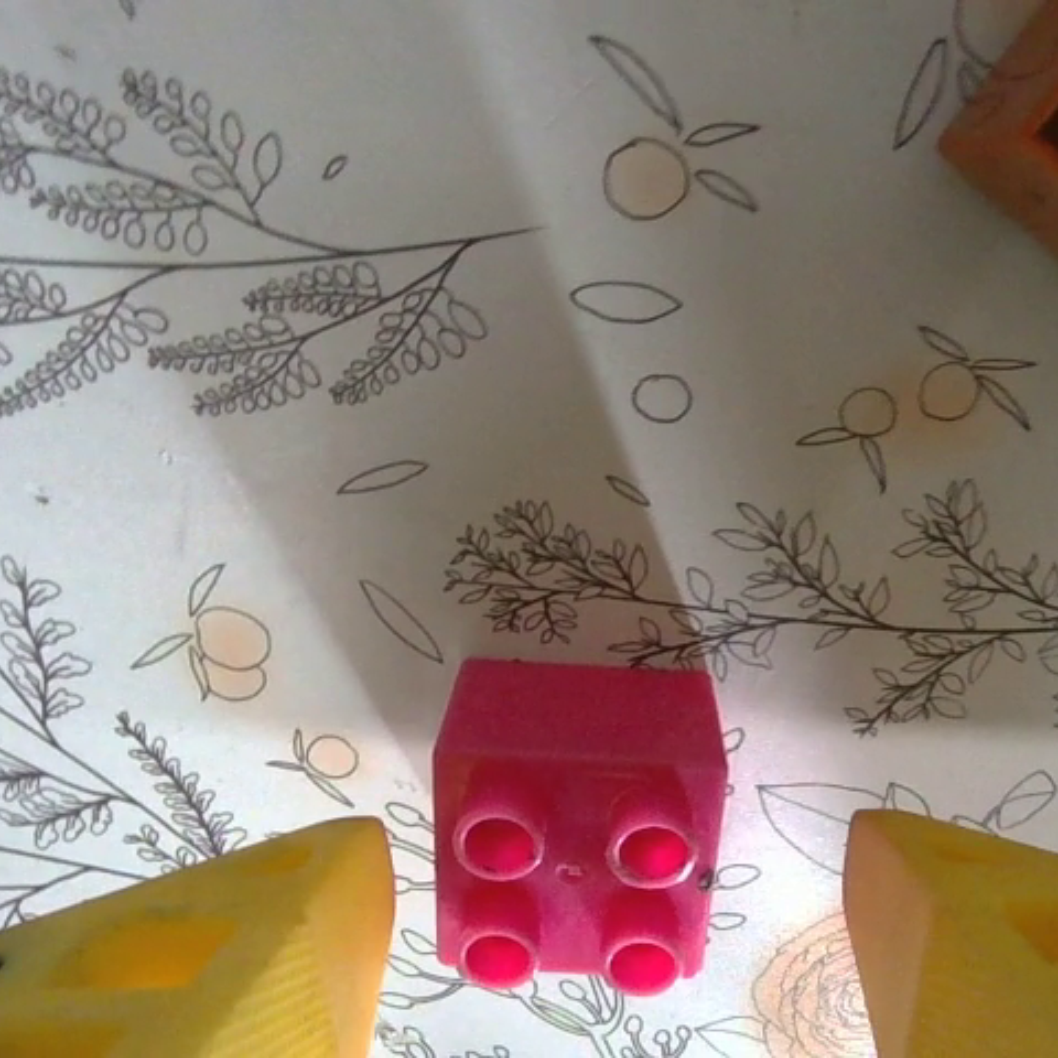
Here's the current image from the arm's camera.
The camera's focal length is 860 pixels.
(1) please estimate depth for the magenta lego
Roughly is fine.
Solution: 0.09 m
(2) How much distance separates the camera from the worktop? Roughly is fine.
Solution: 0.09 m
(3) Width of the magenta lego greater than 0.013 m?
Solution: yes
